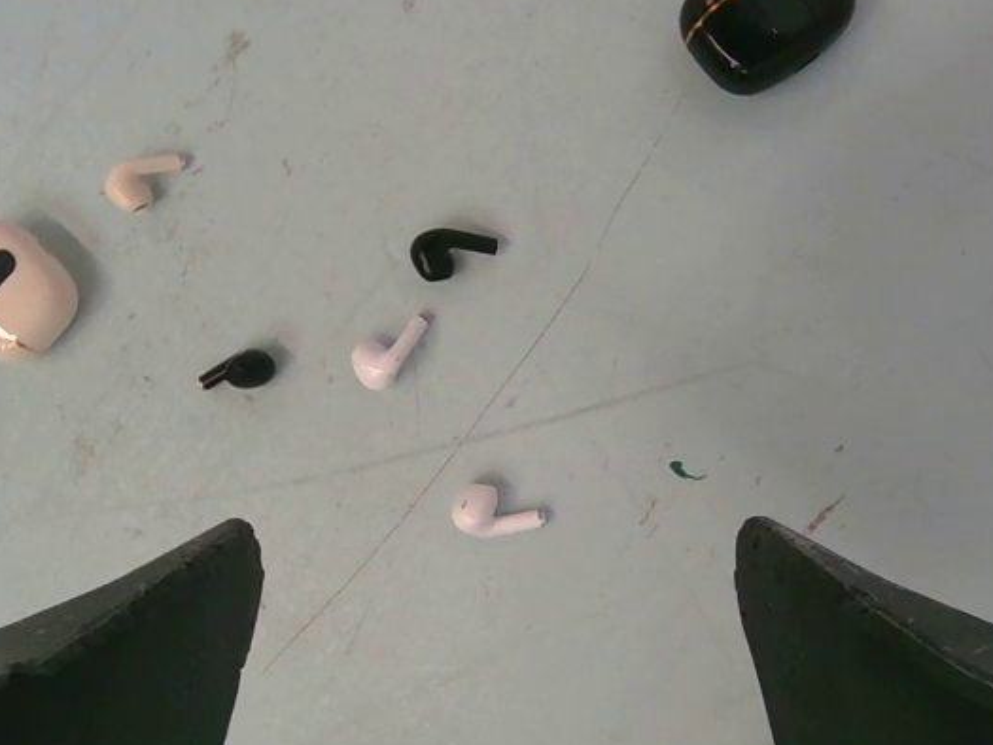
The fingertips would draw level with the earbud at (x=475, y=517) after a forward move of 0.075 m.
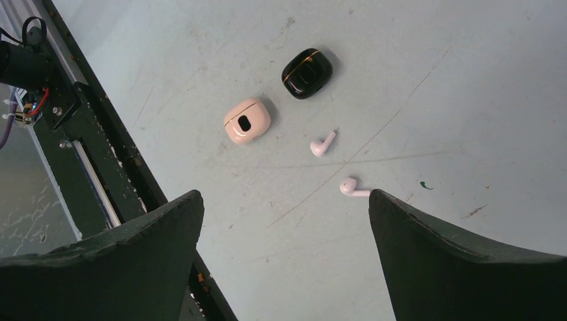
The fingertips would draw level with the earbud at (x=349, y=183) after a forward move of 0.087 m.
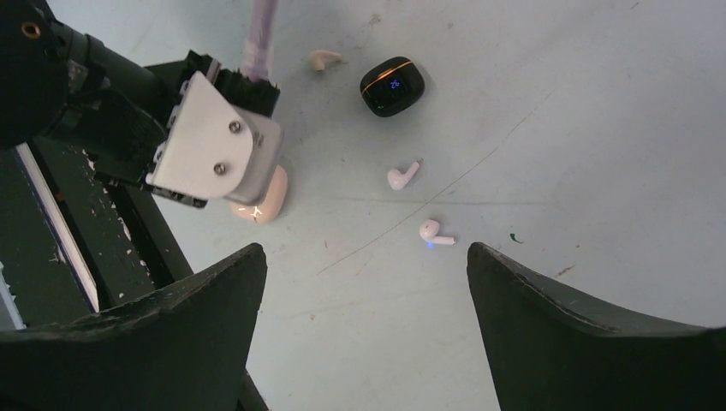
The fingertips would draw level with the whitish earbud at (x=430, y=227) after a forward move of 0.100 m.
